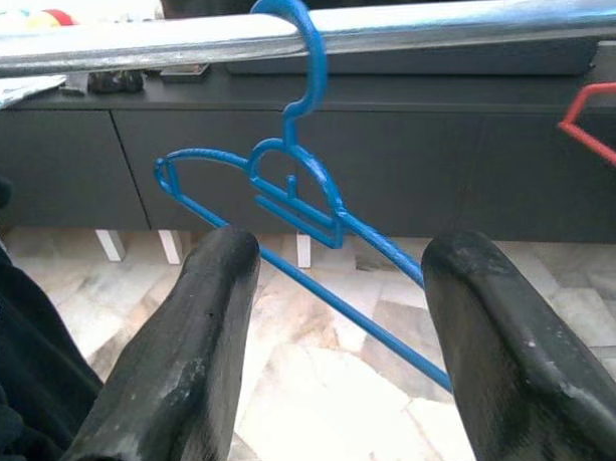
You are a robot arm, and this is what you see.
> What's nearer the camera in this picture, the spot at (249, 458) or the spot at (271, 375)?
(1) the spot at (271, 375) (2) the spot at (249, 458)
(2) the spot at (249, 458)
> What's nearer the camera in this picture, the spot at (129, 25) or the spot at (476, 205)?
(1) the spot at (476, 205) (2) the spot at (129, 25)
(2) the spot at (129, 25)
> What's nearer the camera in this picture, the spot at (286, 355) or the spot at (478, 253)?
(1) the spot at (478, 253) (2) the spot at (286, 355)
(1) the spot at (478, 253)
> How far off is the spot at (582, 231) from whoever took this picture?
(1) 89.7 centimetres (2) 63.2 centimetres (3) 127.4 centimetres
(1) 89.7 centimetres
> Now find how far the spot at (478, 253) is from the spot at (271, 375).
(1) 21.6 centimetres (2) 89.9 centimetres (3) 55.9 centimetres (4) 34.7 centimetres
(2) 89.9 centimetres
> I need the actual distance from the spot at (286, 355) to the spot at (476, 205), not the on-screen one.
(1) 26.5 centimetres (2) 114.0 centimetres (3) 54.9 centimetres
(3) 54.9 centimetres
> Taking depth into account, what's the distance between the spot at (582, 231) and the spot at (129, 25)?
(1) 100.6 centimetres (2) 142.9 centimetres (3) 203.0 centimetres
(1) 100.6 centimetres
